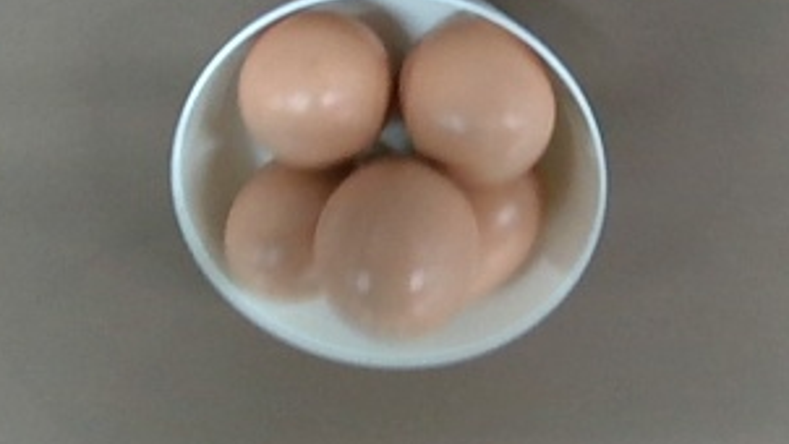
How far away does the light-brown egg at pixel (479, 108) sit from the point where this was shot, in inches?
10.3 in
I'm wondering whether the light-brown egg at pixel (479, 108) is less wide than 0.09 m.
yes
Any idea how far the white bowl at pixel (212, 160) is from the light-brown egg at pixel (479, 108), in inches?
3.3 in
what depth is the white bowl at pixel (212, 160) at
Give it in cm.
29.1 cm
